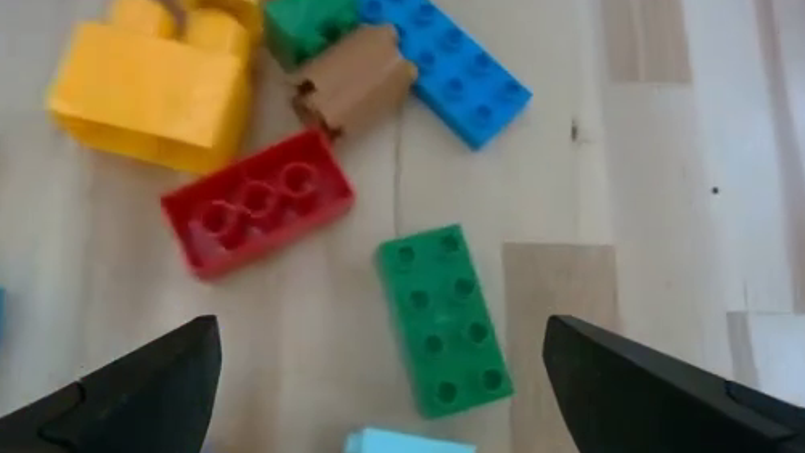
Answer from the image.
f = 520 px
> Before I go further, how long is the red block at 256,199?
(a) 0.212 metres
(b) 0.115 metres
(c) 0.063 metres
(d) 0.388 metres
c
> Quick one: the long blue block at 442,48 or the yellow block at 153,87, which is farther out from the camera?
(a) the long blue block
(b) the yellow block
a
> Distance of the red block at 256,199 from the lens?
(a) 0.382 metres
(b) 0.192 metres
b
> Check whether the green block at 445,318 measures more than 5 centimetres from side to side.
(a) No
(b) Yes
a
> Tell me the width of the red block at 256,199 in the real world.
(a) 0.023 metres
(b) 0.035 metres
b
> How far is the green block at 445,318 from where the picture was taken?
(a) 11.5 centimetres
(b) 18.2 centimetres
b
